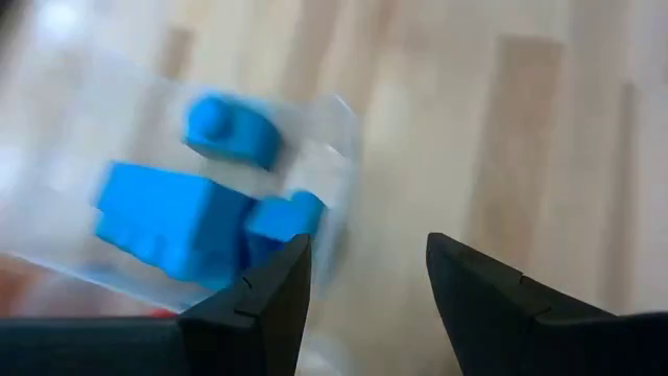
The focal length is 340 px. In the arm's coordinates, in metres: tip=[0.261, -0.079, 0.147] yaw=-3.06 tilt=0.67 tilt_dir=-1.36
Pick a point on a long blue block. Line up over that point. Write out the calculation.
Long blue block: pixel (172, 215)
Where the gripper would land: (372, 277)
Gap right in the image ≈ -0.112 m
Gap up in the image ≈ 0.030 m
Image right, in the arm's axes = (cos(yaw), sin(yaw)) = (cos(-3.06), sin(-3.06)) = (-0.997, -0.082)
Image up, in the arm's axes = (-sin(yaw), cos(yaw)) = (0.082, -0.997)
Move = gap right × image right + gap up × image up = -0.112 × (-0.997, -0.082) + 0.030 × (0.082, -0.997) = (0.114, -0.021) m
New position = tip + move = (0.261, -0.079) + (0.114, -0.021) = (0.375, -0.100) m
Length of the move = √(0.114² + (-0.021)²) = 0.116 m
Already lined up (within 0.02 m)? 0.116 ≥ 0.02, so no
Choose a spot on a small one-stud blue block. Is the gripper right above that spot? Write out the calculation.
Small one-stud blue block: pixel (231, 134)
Where the gripper would land: (372, 277)
Gap right in the image ≈ -0.094 m
Gap up in the image ≈ 0.094 m
Image right, in the arm's axes = (cos(yaw), sin(yaw)) = (cos(-3.06), sin(-3.06)) = (-0.997, -0.082)
Image up, in the arm's axes = (-sin(yaw), cos(yaw)) = (0.082, -0.997)
Move = gap right × image right + gap up × image up = -0.094 × (-0.997, -0.082) + 0.094 × (0.082, -0.997) = (0.101, -0.086) m
New position = tip + move = (0.261, -0.079) + (0.101, -0.086) = (0.362, -0.165) m
Length of the move = √(0.101² + (-0.086)²) = 0.133 m
Lined up (within 0.02 m)? 0.133 ≥ 0.02, so no
